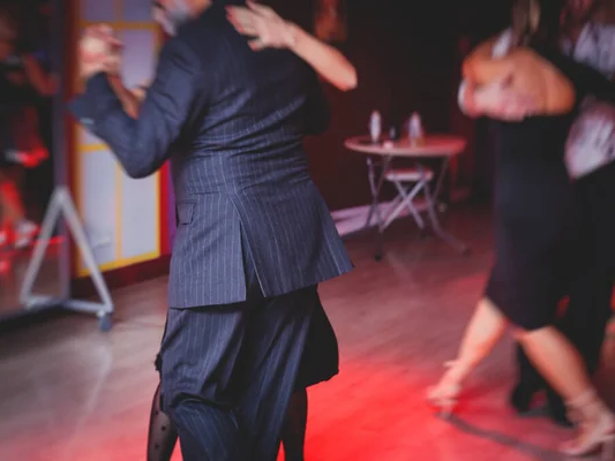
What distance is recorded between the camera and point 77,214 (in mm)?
4278

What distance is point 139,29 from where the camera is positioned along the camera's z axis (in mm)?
4686

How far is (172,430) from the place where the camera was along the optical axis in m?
2.04

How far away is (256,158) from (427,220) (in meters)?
5.67

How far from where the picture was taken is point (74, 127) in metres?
4.38

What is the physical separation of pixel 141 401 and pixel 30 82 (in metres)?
1.92

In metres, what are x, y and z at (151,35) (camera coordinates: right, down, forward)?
(-0.96, -1.20, 4.78)

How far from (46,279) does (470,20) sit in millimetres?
5504

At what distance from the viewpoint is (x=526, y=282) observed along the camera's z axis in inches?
109

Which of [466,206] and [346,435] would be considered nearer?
[346,435]

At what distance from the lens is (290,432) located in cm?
226

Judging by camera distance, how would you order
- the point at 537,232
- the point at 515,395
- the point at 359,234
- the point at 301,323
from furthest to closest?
1. the point at 359,234
2. the point at 515,395
3. the point at 537,232
4. the point at 301,323

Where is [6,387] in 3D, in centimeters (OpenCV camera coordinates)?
(-129, 67, 333)

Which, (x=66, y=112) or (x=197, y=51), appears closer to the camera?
(x=197, y=51)

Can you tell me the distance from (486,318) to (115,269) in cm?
263

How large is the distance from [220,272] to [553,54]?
62.6 inches

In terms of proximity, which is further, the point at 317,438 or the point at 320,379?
the point at 317,438

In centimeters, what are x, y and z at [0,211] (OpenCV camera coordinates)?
(-203, -13, 514)

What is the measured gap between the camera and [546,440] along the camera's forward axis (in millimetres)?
2995

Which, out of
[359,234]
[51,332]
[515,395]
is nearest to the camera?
[515,395]

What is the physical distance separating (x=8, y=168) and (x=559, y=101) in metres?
3.53

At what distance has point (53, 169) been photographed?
442 cm

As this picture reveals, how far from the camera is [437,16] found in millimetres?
8206
